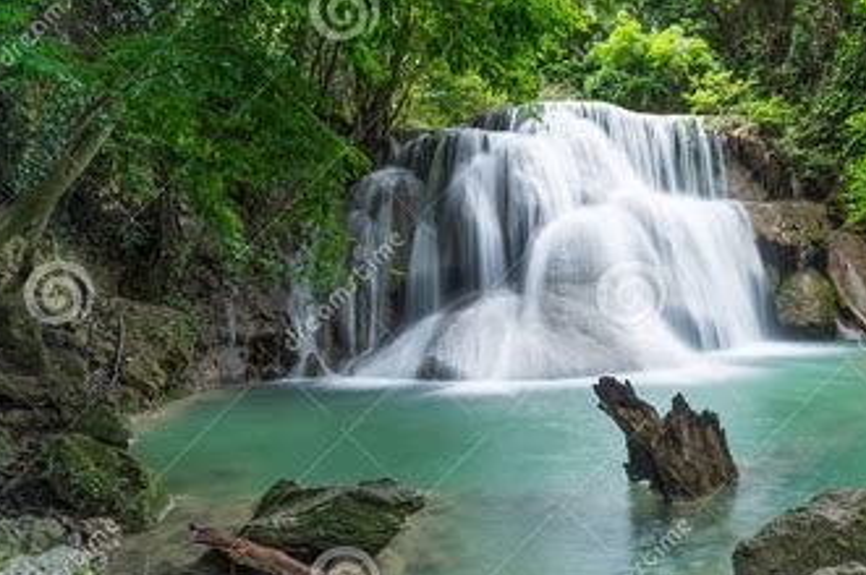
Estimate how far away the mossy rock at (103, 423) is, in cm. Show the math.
Opposite edges: (75, 420), (132, 444)
Actual size ~ 42.5 cm
Size in pixels = sqrt((132 - 75)**2 + (444 - 420)**2) = 62 px
Focal length ~ 810 px
Distance = focal length * actual size / size in pixels = 810 * 42.5 / 62 = 555.2 cm
